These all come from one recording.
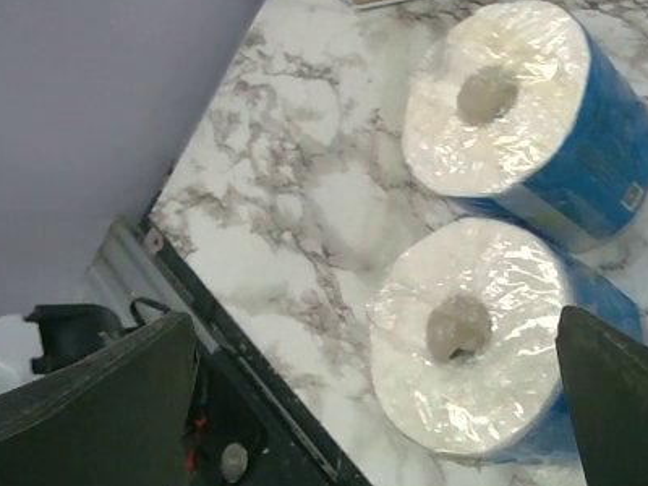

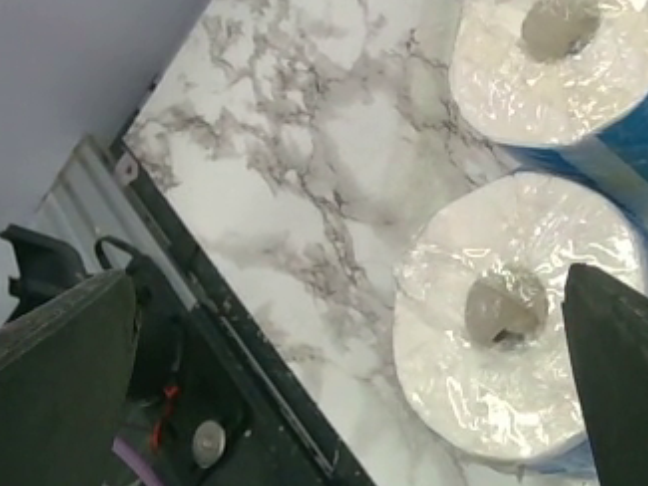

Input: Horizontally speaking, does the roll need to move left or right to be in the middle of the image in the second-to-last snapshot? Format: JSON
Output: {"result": "left"}
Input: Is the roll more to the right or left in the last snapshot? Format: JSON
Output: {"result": "right"}
